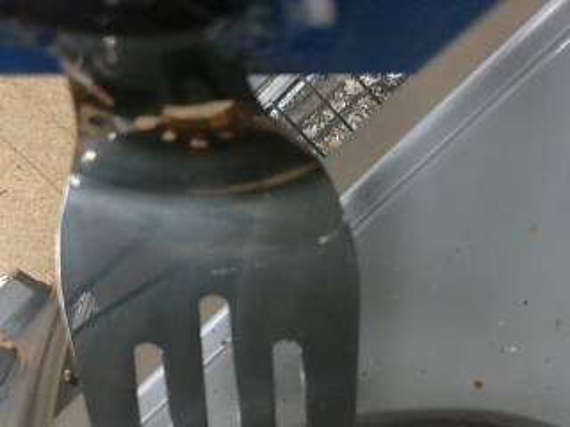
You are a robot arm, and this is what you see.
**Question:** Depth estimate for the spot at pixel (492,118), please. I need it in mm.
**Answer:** 148mm

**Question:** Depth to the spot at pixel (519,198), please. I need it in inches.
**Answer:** 6.0in

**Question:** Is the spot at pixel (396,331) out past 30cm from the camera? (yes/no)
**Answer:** No

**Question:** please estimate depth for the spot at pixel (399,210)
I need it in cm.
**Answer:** 15.3cm

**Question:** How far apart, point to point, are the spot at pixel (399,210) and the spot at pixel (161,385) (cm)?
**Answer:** 8.8cm

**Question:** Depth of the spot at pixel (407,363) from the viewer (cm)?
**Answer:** 16.5cm

